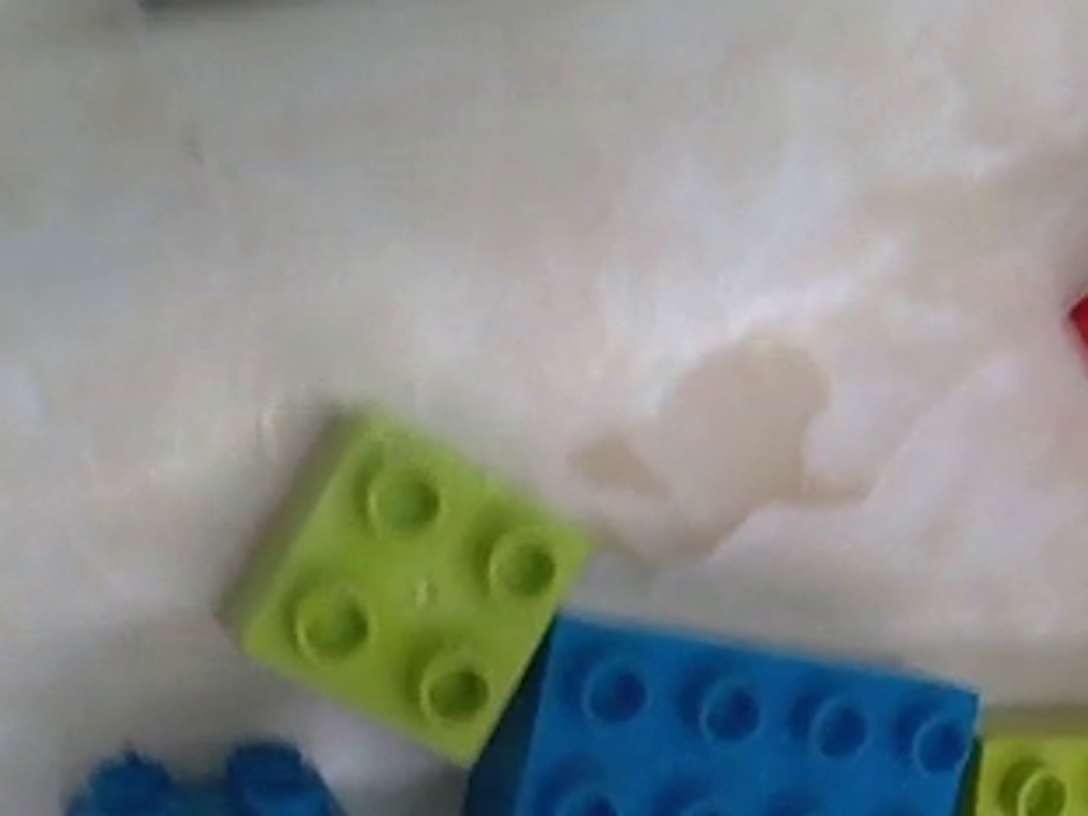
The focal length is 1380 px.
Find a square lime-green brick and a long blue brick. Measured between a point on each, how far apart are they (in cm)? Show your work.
Square lime-green brick: at (404, 576), depth ≈ 15.8 cm
Long blue brick: at (725, 761), depth ≈ 17.7 cm
Difference in the image plane ≈ 4.6 cm
Depth difference = 17.7 - 15.8 = 1.9 cm
Distance = √(difference in the image plane² + depth difference²) = √(4.6² + 1.9²) = 5.0 cm
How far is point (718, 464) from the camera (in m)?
0.192
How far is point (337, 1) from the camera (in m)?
0.166
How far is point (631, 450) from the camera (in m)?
0.187
